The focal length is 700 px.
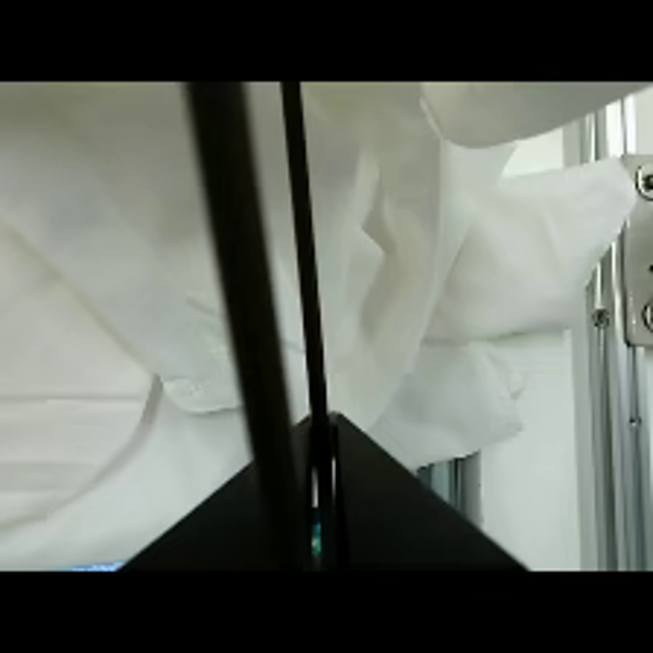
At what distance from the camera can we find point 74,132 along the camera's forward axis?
0.857ft

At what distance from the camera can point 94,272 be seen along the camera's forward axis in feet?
0.86

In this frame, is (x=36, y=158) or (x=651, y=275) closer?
(x=36, y=158)

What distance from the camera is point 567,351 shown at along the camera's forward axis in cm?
35.4

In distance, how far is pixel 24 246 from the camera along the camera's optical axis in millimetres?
256

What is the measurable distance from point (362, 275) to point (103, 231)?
108 millimetres

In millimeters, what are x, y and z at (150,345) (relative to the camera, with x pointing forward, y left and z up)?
(270, 60, -3)

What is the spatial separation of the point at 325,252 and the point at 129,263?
80 millimetres

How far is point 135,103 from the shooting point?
0.880ft

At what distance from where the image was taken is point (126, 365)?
0.27 m

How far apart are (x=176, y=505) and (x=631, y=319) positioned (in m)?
0.25

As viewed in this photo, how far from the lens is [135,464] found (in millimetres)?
270

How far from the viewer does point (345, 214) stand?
29.7cm

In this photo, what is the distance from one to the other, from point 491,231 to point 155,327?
6.09 inches

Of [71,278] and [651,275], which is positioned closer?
[71,278]

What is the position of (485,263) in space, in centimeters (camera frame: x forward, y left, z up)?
(31.7, -8.2, 3.4)

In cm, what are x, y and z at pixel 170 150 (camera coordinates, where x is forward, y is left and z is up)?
(27.3, 5.2, 7.3)

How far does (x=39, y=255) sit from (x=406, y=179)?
0.498 feet

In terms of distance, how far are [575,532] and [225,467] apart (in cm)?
18.8

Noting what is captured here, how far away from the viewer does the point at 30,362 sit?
0.26m
